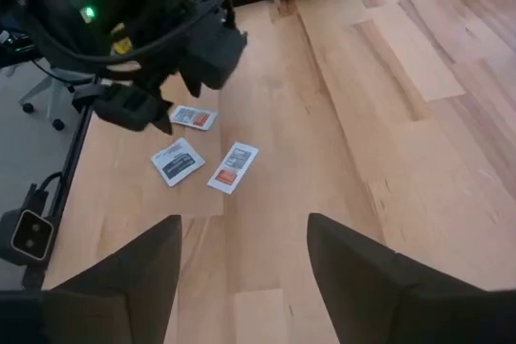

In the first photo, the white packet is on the left.
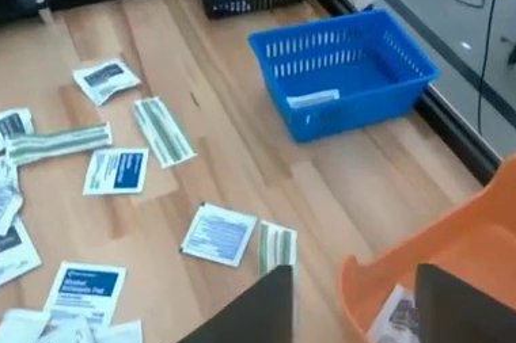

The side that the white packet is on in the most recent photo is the left.
